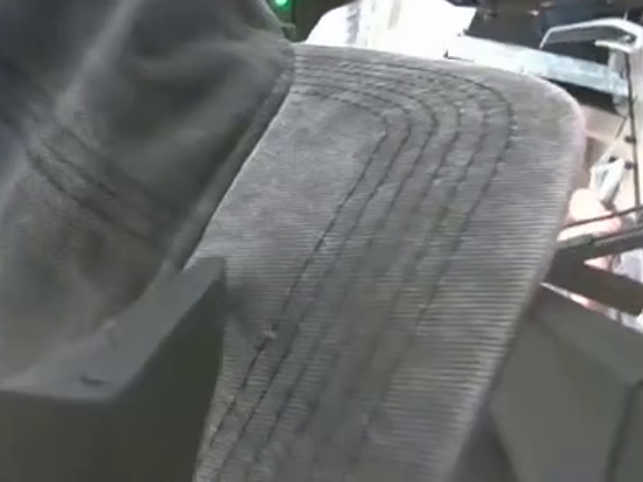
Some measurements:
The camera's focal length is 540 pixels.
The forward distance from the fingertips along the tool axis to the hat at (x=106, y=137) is 3.1 cm.
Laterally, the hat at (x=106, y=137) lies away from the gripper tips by 5.7 cm to the left.
